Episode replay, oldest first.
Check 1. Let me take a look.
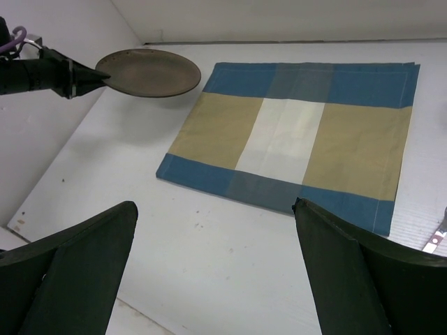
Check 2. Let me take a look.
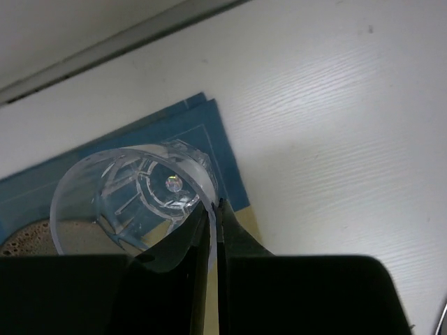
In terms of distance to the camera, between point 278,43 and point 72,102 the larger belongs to point 72,102.
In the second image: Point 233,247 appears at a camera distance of 82 mm.
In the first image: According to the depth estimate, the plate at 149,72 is 676 mm from the camera.
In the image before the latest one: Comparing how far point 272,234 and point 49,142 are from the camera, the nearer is point 272,234.
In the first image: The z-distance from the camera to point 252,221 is 499 mm.
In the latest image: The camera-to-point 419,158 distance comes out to 251 mm.
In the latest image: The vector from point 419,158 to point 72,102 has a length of 357 mm.
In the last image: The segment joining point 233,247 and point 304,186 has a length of 203 mm.
